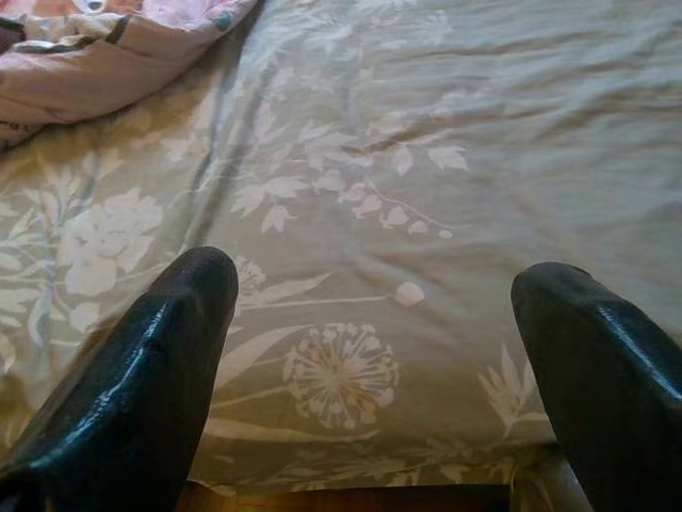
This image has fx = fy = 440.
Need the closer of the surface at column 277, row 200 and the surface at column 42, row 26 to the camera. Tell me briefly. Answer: It's the surface at column 277, row 200.
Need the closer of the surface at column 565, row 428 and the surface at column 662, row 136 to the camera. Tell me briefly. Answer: It's the surface at column 565, row 428.
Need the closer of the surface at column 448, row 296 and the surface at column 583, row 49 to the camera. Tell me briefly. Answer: It's the surface at column 448, row 296.
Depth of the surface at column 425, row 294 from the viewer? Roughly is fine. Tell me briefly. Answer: 333 mm, roughly.
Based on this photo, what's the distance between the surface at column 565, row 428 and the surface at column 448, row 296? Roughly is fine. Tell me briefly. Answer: Looks like 250 mm.
